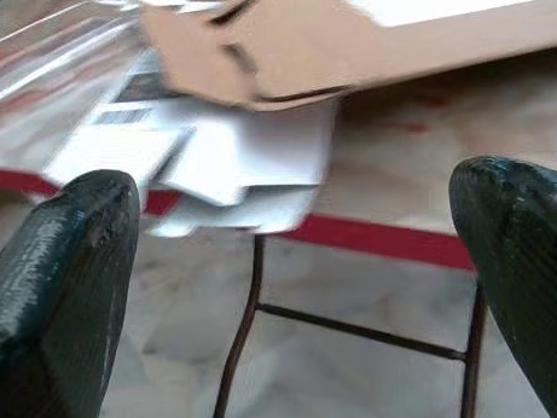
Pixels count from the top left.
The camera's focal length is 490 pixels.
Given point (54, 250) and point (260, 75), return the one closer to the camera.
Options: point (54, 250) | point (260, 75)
point (54, 250)
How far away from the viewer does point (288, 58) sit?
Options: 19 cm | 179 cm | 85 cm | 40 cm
19 cm
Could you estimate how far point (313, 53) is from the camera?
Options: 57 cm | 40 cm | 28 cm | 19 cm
19 cm
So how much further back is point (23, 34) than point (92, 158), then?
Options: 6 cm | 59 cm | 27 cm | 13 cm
27 cm
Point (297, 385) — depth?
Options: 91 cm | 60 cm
91 cm
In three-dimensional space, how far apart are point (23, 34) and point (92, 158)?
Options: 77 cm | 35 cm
35 cm
